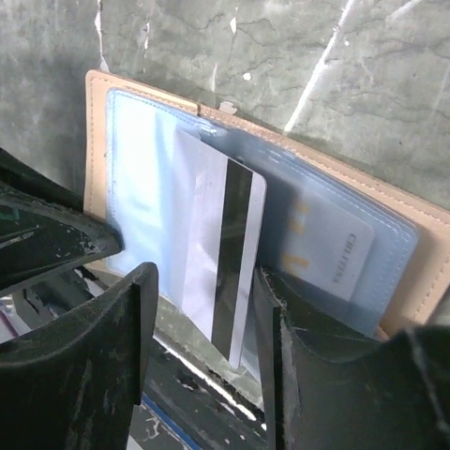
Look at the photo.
**Question:** gripper has to go right for the beige cover located at (446, 233)? (Y/N)
**Answer:** Y

